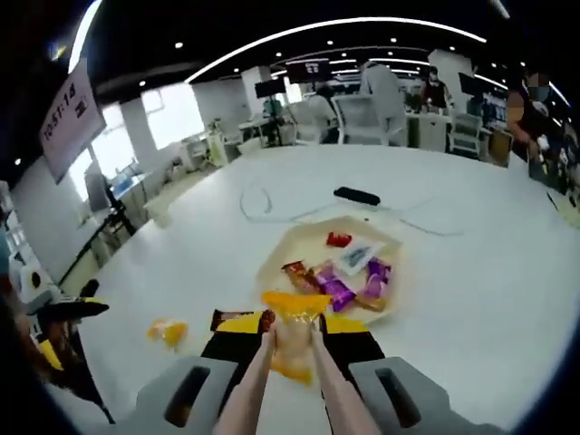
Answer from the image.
Distance of the spot at 293,346 from the lens? I need it in m. Round it. Number only. 0.1
Order the spot at 160,187 and the spot at 225,108 by distance to the camera: which is closest? spot at 160,187
What depth does the camera see the spot at 131,186 at? I need it in m. Round it. Number only. 1.5
For this photo, is the spot at 346,77 or the spot at 368,256 closer to the camera? spot at 368,256
So how far is the spot at 225,108 from the spot at 293,346? I need it in m. Round it. Number only. 6.1
